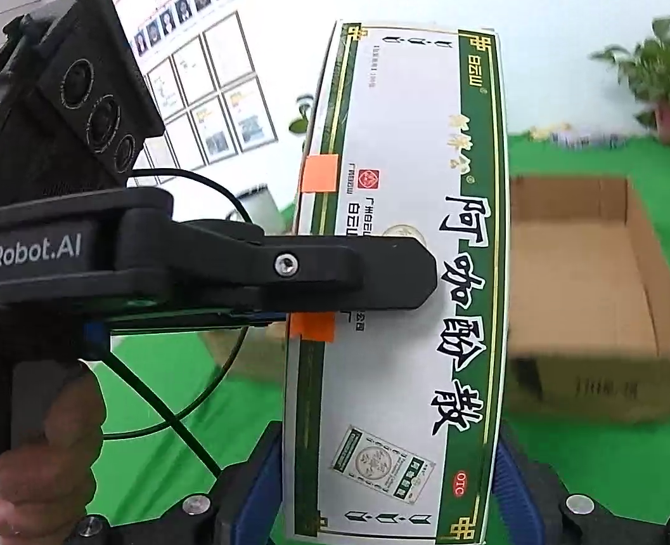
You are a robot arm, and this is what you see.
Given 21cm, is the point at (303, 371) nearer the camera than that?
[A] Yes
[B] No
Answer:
[A]
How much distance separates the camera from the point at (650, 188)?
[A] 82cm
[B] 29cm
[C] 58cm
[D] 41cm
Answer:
[C]
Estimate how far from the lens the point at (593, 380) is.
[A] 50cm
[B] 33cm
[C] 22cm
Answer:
[C]
